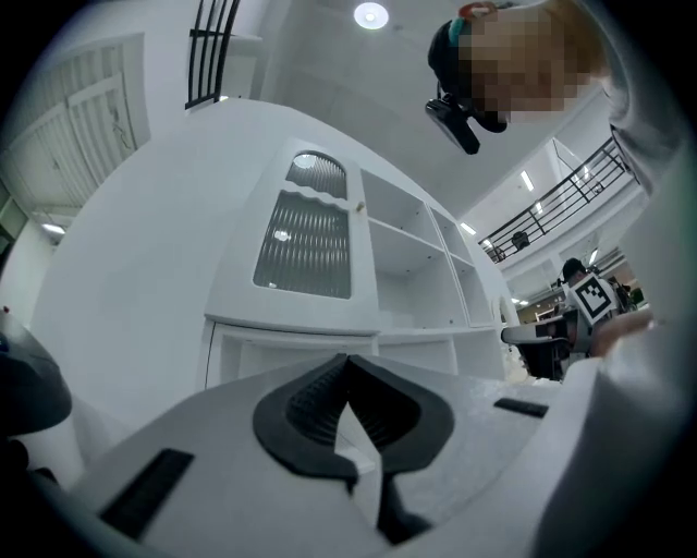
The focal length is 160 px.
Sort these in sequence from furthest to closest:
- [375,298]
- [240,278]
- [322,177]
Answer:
[322,177] > [375,298] > [240,278]

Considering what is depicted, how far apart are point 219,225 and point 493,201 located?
6.458m

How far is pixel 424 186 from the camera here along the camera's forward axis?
458.2cm

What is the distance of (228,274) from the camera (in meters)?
0.226

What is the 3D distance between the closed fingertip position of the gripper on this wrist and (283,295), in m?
0.181

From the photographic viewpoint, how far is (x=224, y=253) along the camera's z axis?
0.774 feet

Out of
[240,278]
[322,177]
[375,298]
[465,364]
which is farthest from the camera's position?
[465,364]

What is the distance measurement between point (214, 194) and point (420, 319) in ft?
3.399

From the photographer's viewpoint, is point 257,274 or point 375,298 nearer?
point 257,274

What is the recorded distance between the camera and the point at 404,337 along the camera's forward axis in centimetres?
40.4

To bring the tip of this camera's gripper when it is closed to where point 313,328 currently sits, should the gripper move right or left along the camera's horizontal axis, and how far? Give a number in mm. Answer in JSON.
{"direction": "left", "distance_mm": 63}

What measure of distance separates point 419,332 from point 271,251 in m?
0.376

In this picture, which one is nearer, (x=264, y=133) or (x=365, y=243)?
(x=365, y=243)

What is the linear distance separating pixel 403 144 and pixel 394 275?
469.7cm

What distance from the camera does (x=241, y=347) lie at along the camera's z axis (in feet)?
1.179

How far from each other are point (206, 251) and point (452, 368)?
1.183 m

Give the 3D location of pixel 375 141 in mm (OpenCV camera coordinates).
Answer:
(736, -3577, 3590)

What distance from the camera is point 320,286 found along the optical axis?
0.294m

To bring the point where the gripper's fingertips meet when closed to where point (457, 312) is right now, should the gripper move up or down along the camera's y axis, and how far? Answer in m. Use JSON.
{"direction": "down", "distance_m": 0.076}

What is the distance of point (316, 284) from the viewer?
0.291 metres

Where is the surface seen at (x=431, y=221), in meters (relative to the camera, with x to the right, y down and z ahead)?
(0.393, -0.254, 0.695)

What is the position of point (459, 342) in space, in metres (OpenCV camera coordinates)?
(0.592, 0.353, 0.738)

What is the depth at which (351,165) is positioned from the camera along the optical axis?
553mm

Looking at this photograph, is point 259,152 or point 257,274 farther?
point 259,152

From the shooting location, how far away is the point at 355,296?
31.1cm

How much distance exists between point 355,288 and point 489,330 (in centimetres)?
68.1

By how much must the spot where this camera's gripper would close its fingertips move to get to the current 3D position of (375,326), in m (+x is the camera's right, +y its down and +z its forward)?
(0.045, 0.042, 0.191)
